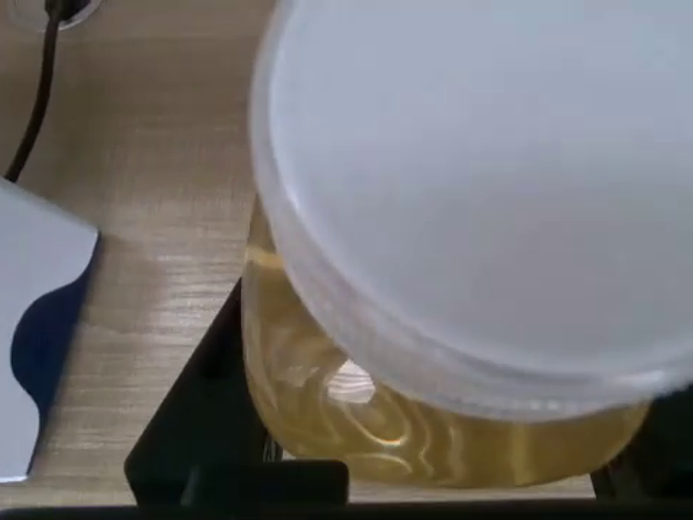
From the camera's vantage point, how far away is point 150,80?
0.258 m

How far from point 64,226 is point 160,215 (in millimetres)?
47

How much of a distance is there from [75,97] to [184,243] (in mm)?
111

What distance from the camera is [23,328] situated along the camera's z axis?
17.4 centimetres

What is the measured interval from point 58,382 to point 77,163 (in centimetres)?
10.8

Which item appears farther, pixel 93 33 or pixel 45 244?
pixel 93 33

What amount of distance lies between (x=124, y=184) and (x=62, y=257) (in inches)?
2.40

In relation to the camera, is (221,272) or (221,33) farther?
(221,33)

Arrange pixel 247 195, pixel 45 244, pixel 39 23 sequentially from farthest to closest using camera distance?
pixel 39 23 → pixel 247 195 → pixel 45 244

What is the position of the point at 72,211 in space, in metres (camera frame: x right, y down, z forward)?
(-0.131, -0.023, 0.234)

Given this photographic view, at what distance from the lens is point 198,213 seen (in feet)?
0.749

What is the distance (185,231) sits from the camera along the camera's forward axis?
226 millimetres

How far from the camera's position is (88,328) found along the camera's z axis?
21.3cm

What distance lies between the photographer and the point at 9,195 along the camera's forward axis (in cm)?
16.3

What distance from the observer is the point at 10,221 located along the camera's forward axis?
0.164 metres

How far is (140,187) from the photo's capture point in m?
0.236

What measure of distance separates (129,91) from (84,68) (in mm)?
33

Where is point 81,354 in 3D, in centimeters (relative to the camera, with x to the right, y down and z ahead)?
(-11.4, 4.1, 20.9)

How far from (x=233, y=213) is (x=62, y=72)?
0.447 ft

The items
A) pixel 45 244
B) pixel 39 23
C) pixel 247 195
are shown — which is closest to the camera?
pixel 45 244

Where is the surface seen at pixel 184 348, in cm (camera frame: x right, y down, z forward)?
(-7.0, 3.8, 20.7)

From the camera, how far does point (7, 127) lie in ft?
0.841

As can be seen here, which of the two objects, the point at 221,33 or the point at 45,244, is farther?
the point at 221,33
